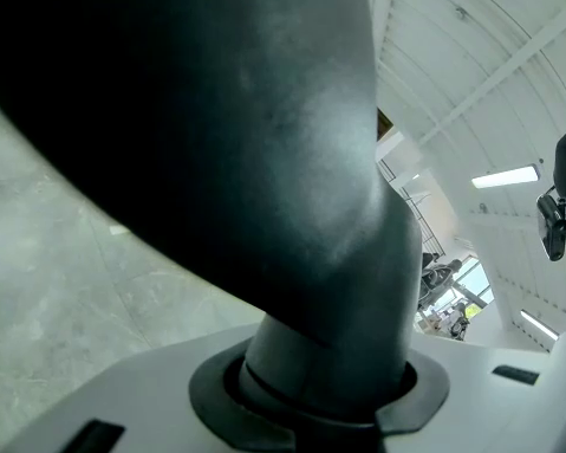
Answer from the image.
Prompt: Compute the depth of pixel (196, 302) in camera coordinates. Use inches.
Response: approx. 23.9 in

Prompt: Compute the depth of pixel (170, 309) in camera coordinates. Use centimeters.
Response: approx. 51.4 cm

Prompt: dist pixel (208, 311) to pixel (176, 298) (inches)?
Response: approx. 5.0 in

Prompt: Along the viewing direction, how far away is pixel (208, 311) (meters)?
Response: approx. 0.618 m

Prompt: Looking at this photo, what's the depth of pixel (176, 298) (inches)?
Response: approx. 21.8 in

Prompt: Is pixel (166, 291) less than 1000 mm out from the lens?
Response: yep

